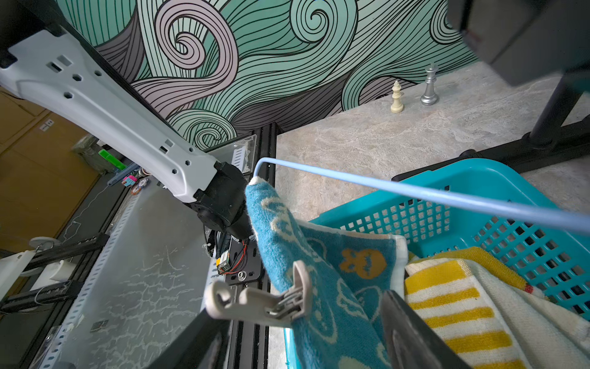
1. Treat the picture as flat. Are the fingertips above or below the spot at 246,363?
above
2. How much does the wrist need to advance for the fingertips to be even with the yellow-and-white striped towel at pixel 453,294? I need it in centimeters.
6.1
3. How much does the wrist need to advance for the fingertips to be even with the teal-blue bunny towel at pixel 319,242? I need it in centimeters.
12.2
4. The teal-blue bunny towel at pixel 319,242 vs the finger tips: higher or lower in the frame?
higher
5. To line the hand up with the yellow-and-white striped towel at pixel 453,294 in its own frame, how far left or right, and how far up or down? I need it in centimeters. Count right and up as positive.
[13.4, -7.7]
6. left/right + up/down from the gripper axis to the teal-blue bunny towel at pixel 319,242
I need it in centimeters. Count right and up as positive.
[2.1, -7.5]
